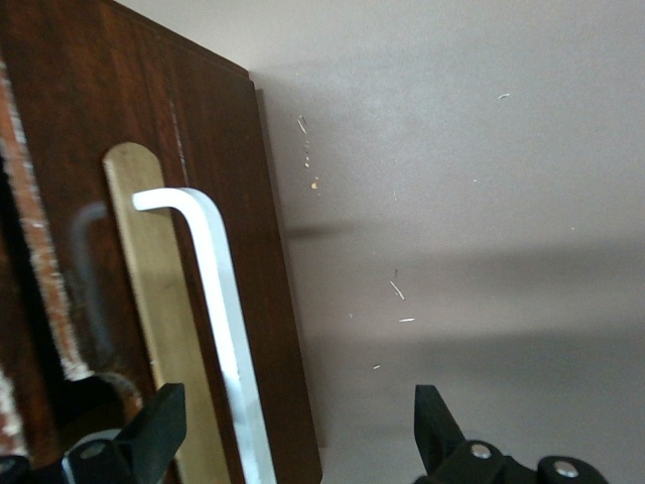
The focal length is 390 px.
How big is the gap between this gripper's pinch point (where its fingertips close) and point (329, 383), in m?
0.169

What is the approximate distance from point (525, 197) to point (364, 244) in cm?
11.4

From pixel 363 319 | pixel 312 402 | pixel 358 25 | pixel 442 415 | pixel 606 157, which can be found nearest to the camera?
pixel 442 415

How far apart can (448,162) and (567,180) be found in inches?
2.94

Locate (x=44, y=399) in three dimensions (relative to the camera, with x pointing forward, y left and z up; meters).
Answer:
(0.128, 0.093, -0.051)

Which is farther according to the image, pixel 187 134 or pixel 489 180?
pixel 489 180

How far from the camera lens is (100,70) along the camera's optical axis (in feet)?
0.505

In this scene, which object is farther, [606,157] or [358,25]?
[358,25]

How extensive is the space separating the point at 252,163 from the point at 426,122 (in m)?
0.124

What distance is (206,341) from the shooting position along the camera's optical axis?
0.187 m

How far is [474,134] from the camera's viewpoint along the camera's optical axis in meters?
0.260

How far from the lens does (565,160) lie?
24.6 cm

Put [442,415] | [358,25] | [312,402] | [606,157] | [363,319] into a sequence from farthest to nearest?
1. [312,402]
2. [363,319]
3. [358,25]
4. [606,157]
5. [442,415]

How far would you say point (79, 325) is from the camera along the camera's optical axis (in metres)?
0.132

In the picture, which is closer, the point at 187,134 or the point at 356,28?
the point at 187,134

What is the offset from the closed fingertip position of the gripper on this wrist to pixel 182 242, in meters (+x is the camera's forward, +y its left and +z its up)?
(0.016, 0.056, 0.064)

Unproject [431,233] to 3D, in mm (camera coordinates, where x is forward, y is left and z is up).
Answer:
(279, -76, 9)

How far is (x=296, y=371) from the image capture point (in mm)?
309

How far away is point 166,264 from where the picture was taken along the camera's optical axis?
169 mm

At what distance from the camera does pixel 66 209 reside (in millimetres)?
133

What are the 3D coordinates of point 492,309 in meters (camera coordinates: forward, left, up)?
(0.276, -0.118, -0.044)

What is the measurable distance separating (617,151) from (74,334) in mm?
297

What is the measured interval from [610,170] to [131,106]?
271mm

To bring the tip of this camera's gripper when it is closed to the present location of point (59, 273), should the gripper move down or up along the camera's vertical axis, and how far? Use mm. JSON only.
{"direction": "up", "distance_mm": 53}

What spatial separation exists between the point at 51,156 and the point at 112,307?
5.6 cm

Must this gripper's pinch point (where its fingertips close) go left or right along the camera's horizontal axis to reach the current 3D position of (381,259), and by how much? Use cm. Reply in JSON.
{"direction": "right", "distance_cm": 5.2}

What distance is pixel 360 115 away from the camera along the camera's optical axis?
0.279 m
